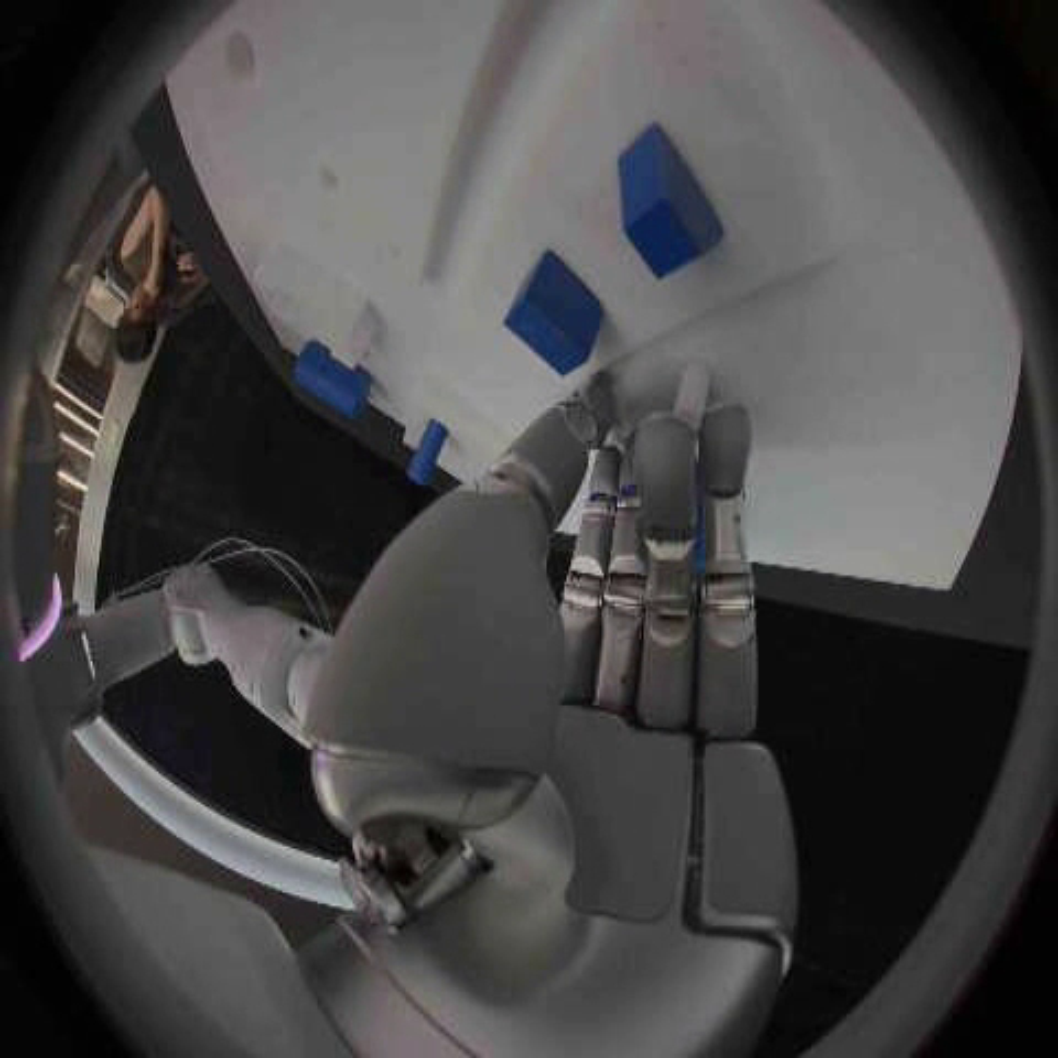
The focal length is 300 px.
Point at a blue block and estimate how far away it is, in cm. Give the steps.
Position in the image: (552, 309)
Edge pixels: (525, 284), (592, 345)
Apparent size = √((592 − 525)² + (345 − 284)²) = 91 px
Real size ≈ 2.0 cm
Depth = focal length × real size / apparent size = 300 × 2.0 / 91 = 6.6 cm
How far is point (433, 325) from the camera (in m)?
0.118
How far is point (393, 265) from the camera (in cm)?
9.0
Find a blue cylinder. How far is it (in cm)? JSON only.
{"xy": [419, 468], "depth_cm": 19.2}
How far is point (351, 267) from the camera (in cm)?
9.6
